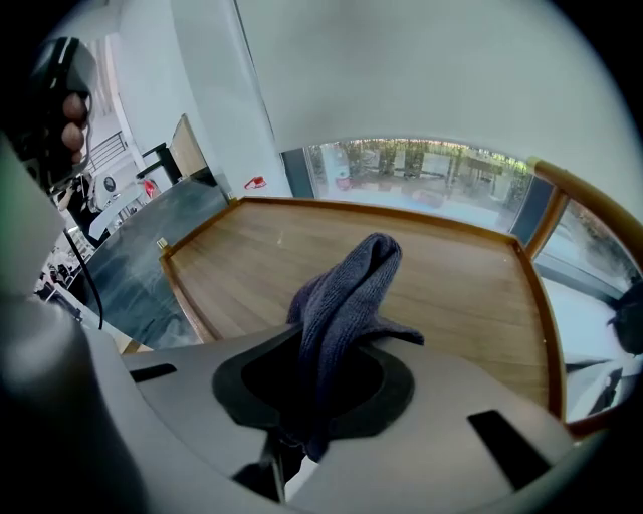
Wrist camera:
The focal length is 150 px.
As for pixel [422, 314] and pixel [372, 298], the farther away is pixel [422, 314].
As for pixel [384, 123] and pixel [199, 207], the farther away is pixel [199, 207].
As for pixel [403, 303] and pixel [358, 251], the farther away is pixel [403, 303].
